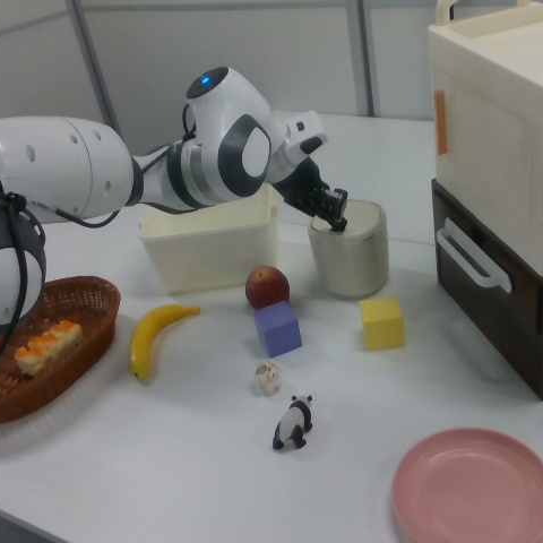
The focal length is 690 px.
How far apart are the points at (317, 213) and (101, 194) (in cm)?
47.9
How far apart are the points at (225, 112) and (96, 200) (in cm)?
26.0
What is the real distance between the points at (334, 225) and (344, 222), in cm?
2.0
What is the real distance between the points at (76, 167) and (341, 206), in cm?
47.7
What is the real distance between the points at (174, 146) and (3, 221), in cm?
37.6
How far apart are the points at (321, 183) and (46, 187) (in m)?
0.487
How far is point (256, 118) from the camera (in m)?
0.943
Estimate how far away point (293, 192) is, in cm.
105.2
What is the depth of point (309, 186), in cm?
105.4
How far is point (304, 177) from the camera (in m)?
1.042
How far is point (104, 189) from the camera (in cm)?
70.7
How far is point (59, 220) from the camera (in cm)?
70.0
